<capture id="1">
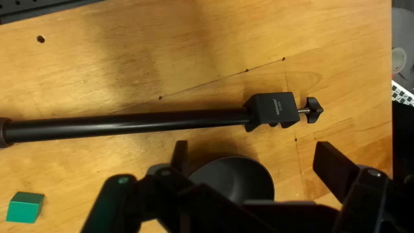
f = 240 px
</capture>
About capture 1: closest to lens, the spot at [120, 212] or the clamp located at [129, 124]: The spot at [120, 212]
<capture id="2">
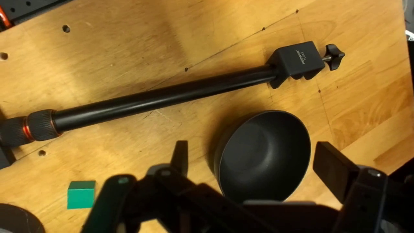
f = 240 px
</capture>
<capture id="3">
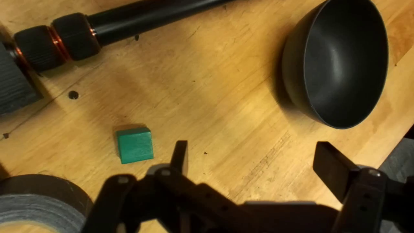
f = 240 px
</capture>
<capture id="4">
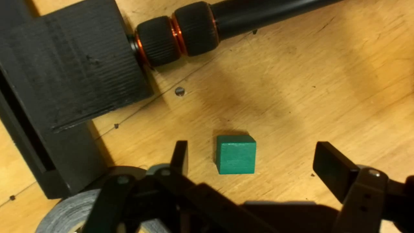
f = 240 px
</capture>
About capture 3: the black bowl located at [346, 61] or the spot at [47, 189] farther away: The black bowl located at [346, 61]
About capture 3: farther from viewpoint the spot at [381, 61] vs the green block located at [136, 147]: The spot at [381, 61]
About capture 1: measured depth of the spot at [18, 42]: 11.5 inches
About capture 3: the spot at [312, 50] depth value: 13.9 inches
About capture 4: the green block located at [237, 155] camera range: 8.6 inches
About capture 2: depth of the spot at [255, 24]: 15.0 inches
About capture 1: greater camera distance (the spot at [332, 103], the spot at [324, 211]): The spot at [332, 103]
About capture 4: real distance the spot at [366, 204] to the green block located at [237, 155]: 5.4 inches
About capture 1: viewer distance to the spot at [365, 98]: 18.3 inches
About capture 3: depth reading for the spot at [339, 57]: 14.4 inches
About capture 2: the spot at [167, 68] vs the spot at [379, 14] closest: The spot at [167, 68]
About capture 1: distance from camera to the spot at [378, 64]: 17.8 inches
